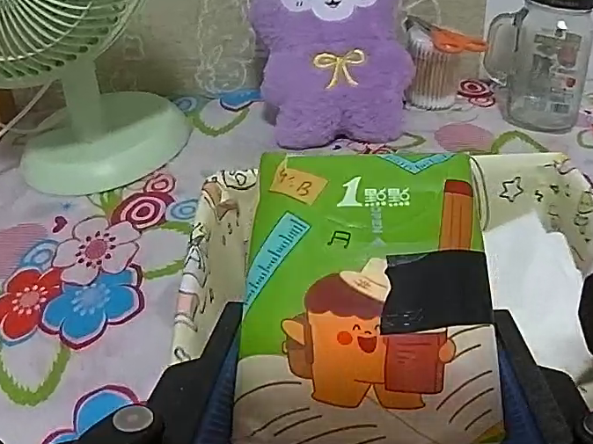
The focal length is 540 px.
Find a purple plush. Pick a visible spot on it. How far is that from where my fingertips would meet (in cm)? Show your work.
Where the fingertips would meet: pixel (362, 318), depth ~ 13.1 cm
Purple plush: pixel (340, 73), depth ~ 45.8 cm
Forward = object depth - fingertip depth = 45.8 - 13.1 = 32.7 cm
Right of the fingertips ~ -1.9 cm
Down from the fingertips ~ -12.4 cm
Straight-line distance = sqrt(forward**2 + right**2 + down**2) = sqrt(32.7**2 + (-1.9)**2 + (-12.4)**2) = 35.0 cm
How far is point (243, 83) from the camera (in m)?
0.59
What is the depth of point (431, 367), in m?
0.10
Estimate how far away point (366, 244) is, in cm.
11.4
